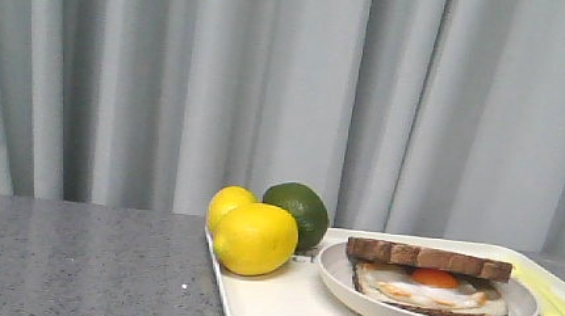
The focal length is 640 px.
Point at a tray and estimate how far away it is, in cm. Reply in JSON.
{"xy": [284, 308], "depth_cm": 52.8}
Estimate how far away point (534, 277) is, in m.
0.712
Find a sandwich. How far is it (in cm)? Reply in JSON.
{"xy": [434, 282], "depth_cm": 56.1}
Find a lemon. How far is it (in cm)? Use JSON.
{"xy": [255, 239], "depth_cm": 55.3}
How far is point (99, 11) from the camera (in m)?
0.649
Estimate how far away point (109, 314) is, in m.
0.467
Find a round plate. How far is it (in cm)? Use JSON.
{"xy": [340, 285], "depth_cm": 52.2}
